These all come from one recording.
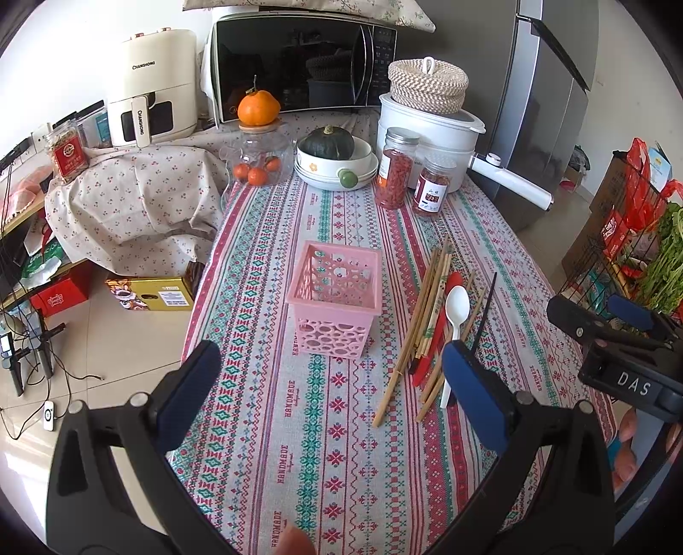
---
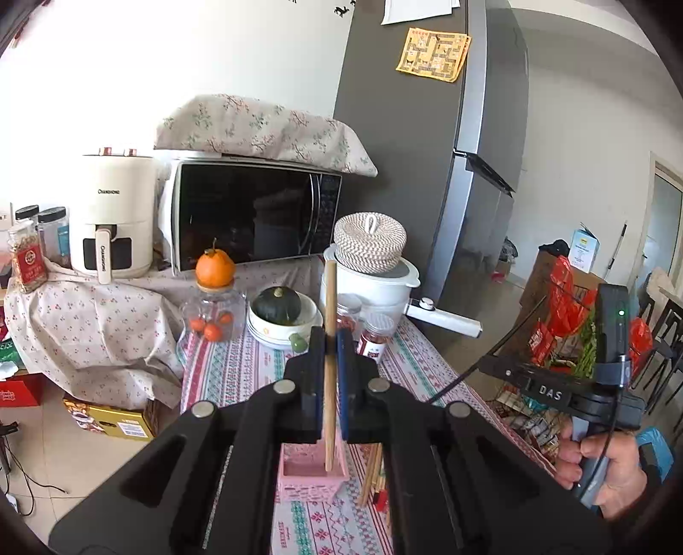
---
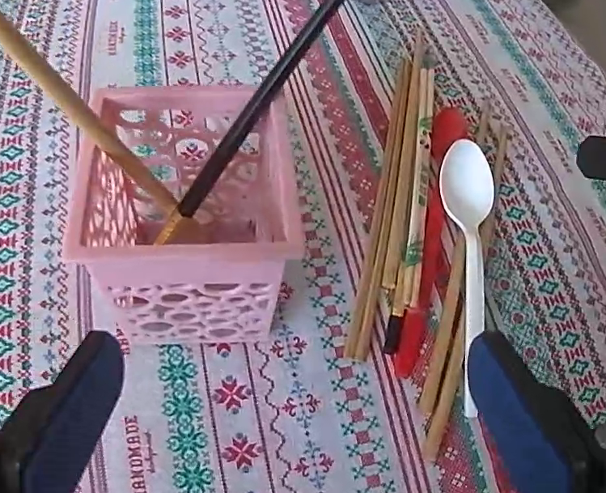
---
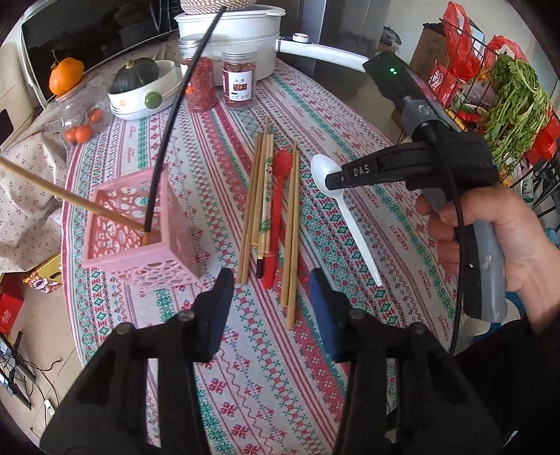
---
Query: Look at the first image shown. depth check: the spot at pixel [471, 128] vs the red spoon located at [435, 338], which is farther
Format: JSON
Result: {"answer": "spot at pixel [471, 128]"}
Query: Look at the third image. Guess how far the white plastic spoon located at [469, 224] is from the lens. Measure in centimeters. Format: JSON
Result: {"answer_cm": 27.5}
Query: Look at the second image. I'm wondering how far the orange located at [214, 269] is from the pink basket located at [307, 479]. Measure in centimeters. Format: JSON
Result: {"answer_cm": 39.2}
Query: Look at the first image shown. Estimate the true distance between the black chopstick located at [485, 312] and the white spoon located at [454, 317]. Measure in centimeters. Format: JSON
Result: {"answer_cm": 6.8}
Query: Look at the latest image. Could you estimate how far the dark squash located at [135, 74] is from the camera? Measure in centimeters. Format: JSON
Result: {"answer_cm": 26.9}
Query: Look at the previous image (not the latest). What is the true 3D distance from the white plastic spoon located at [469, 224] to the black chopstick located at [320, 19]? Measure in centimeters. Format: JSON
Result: {"answer_cm": 15.7}
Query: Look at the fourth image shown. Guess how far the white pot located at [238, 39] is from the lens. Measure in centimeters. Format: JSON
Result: {"answer_cm": 28.8}
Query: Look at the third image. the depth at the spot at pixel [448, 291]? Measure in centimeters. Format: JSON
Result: {"answer_cm": 26.2}
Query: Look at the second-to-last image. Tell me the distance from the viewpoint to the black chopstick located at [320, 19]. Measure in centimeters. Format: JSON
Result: {"answer_cm": 16.5}
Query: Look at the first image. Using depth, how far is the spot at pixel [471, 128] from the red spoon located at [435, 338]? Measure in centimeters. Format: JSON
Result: {"answer_cm": 38.3}
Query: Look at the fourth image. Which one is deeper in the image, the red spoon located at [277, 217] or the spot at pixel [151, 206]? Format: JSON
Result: {"answer": "red spoon located at [277, 217]"}
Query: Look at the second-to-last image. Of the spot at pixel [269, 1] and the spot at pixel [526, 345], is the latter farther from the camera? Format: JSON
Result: {"answer": false}
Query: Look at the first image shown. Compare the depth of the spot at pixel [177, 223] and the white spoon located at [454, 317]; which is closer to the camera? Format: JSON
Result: {"answer": "white spoon located at [454, 317]"}
